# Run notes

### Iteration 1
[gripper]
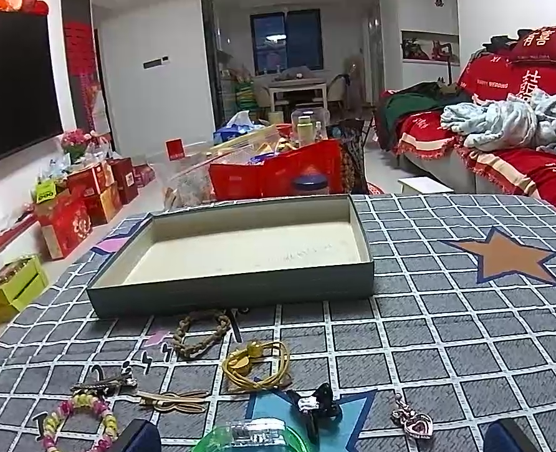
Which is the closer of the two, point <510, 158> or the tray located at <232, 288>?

the tray located at <232, 288>

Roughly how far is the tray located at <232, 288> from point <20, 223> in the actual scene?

2.21 meters


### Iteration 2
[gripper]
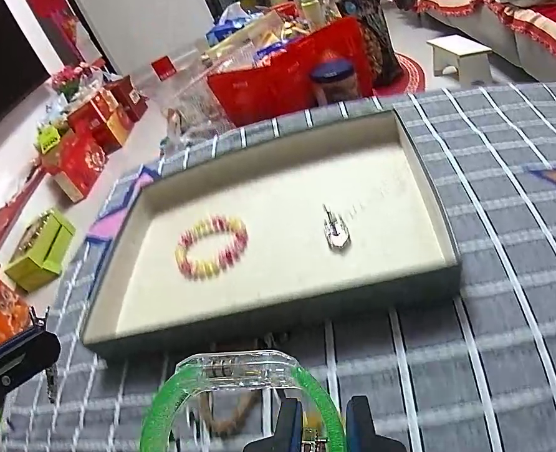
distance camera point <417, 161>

0.29 meters

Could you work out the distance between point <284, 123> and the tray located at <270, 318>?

0.30 meters

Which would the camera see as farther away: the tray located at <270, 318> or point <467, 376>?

the tray located at <270, 318>

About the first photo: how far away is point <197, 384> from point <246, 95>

6.28 meters

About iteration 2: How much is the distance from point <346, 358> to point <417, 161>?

0.17 meters

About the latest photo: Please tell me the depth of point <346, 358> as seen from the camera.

0.22 meters

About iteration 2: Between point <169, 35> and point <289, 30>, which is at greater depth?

point <169, 35>

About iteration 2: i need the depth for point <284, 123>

0.47 meters

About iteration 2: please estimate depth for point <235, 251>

0.32 meters

